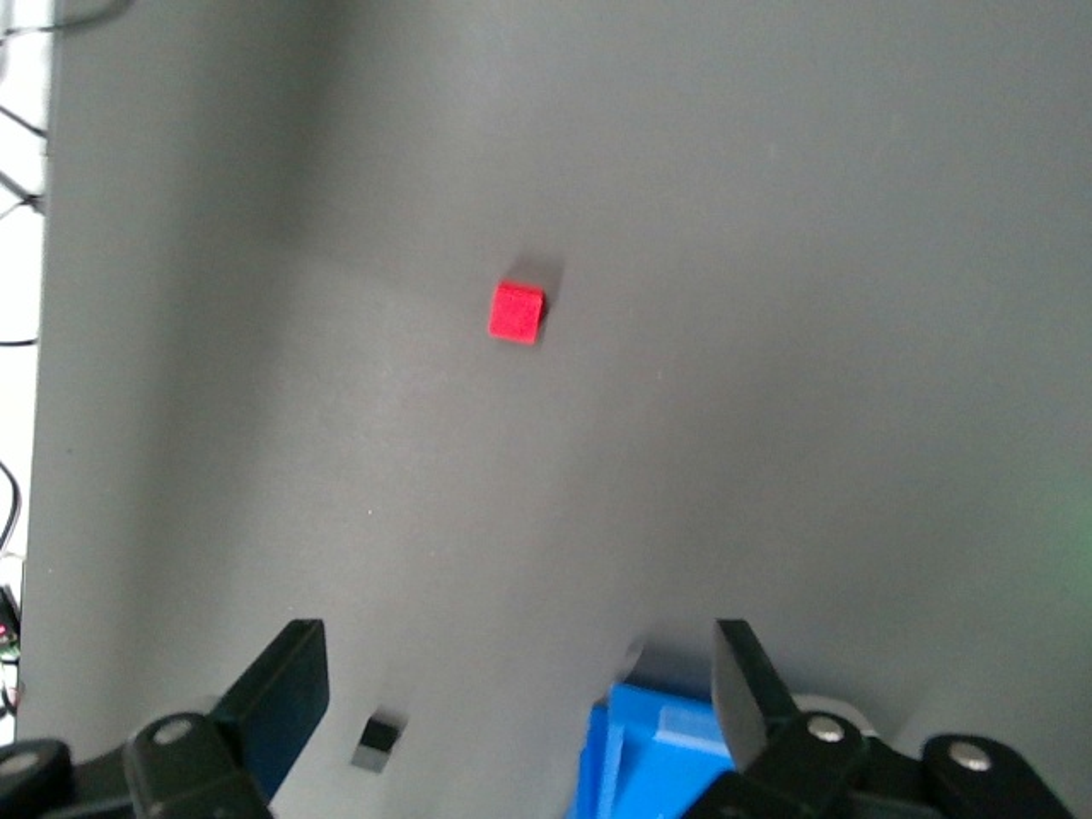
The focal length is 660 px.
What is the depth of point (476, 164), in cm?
49.0
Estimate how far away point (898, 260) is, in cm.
50.7
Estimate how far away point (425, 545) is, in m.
0.63
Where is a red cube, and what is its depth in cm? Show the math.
Position in the image: (517, 302)
Endpoints: (511, 340), (522, 284)
Apparent span = √((522 − 511)² + (340 − 284)²) = 57 px
Physical span ≈ 4.2 cm
Depth = focal length × physical span ÷ apparent span = 660 × 4.2 ÷ 57 = 48.6 cm
